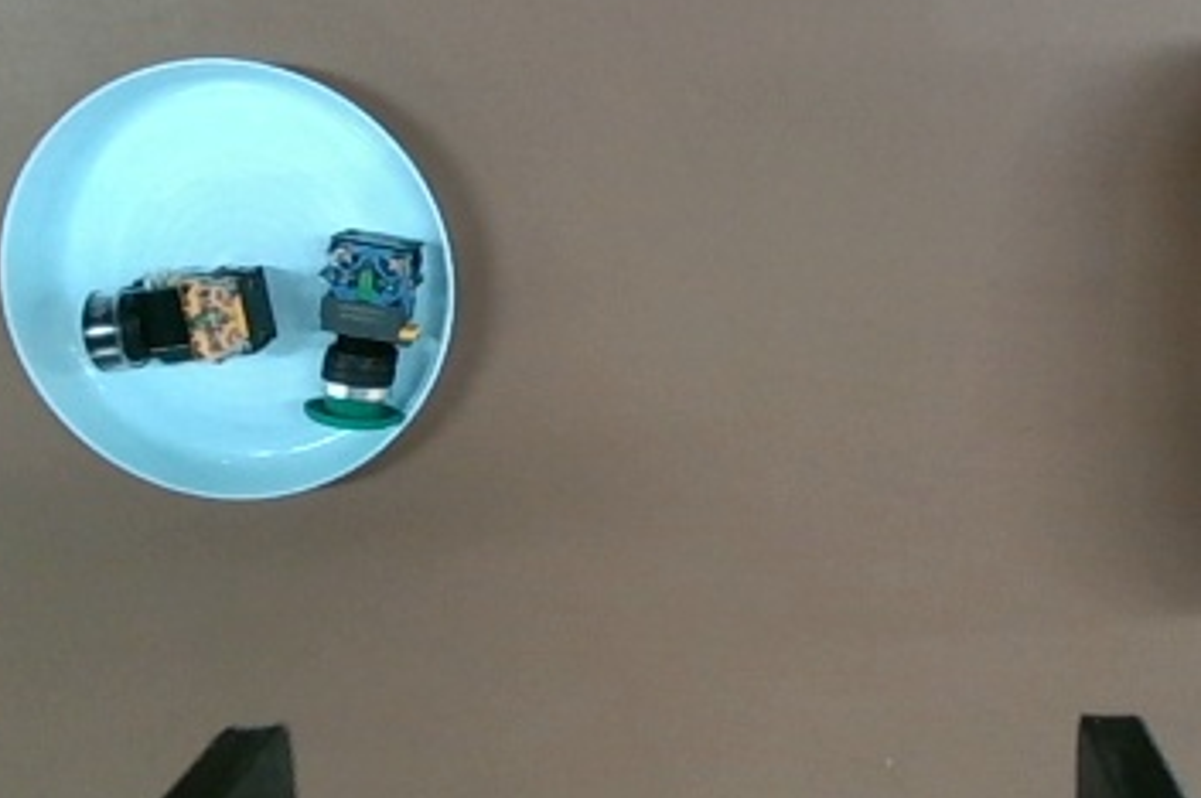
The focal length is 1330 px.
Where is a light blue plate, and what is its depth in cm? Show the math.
Position in the image: (189, 161)
Opposite edges: (226, 63), (226, 496)
Size in pixels = 496 - 63 = 433 px
Real size ≈ 18.4 cm
Distance = focal length * real size / size in pixels = 1330 * 18.4 / 433 = 56.5 cm
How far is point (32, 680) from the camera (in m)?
0.59
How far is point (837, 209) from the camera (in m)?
0.56
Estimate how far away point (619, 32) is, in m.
0.55
